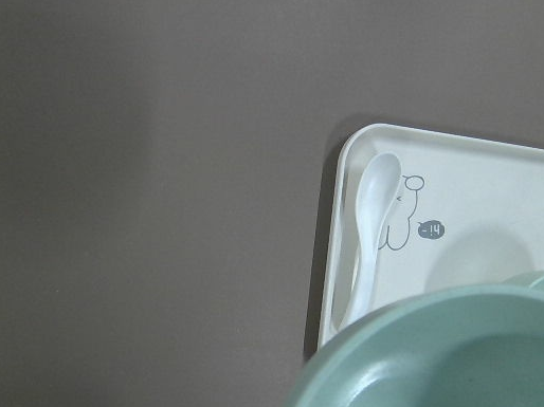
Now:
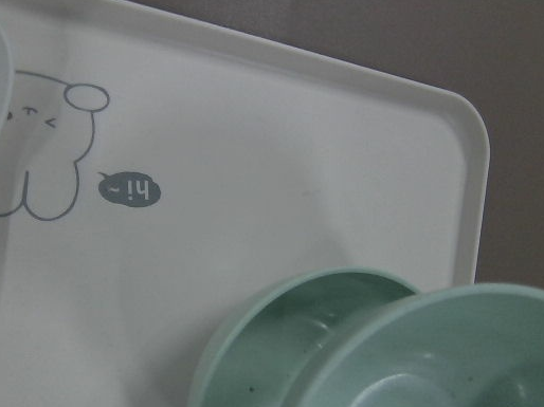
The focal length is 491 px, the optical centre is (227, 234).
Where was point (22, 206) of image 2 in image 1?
[386, 244]
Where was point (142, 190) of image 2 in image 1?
[436, 230]
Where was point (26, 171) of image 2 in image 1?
[388, 225]
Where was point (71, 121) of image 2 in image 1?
[407, 196]
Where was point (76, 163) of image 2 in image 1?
[409, 218]
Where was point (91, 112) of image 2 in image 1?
[416, 190]
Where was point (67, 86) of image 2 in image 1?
[406, 178]
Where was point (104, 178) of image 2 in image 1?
[420, 225]
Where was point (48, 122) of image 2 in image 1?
[397, 198]
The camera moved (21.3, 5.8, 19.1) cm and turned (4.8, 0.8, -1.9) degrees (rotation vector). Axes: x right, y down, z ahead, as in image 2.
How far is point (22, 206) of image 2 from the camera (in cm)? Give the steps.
Same point in image 1: (386, 244)
Lens distortion: small
With the camera's turn undone = (386, 244) rotated by (-4.8, -0.8, 1.9) degrees = (378, 290)
Disparity in x = 378 - 22 = 356 px
Pixels from centre = 378 - 227 = 151 px
Depth = (focal length * move right - pixels from centre * move ahead) / disparity = (491 * 21.3 - 151 * 19.1) / 356 = (10458.3 - 2884.1) / 356 = 7574.2 / 356 = 21.3 cm
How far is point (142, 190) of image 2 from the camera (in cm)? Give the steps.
Same point in image 1: (436, 230)
Lens distortion: small
With the camera's turn undone = (436, 230) rotated by (-4.8, -0.8, 1.9) degrees = (428, 278)
Disparity in x = 428 - 142 = 286 px
Pixels from centre = 428 - 227 = 201 px
Depth = (focal length * move right - pixels from centre * move ahead) / disparity = (491 * 21.3 - 201 * 19.1) / 286 = (10458.3 - 3839.1) / 286 = 6619.2 / 286 = 23.1 cm
